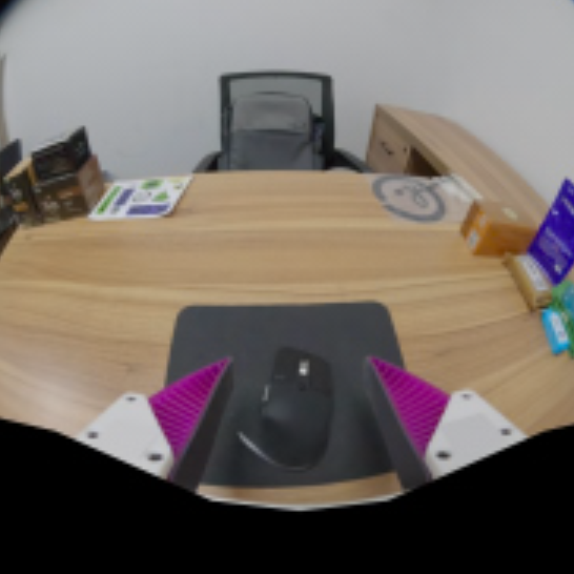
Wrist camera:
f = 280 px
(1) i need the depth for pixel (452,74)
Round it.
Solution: approximately 95 centimeters
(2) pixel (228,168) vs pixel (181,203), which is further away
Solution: pixel (228,168)
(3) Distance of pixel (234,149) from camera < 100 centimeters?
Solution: yes
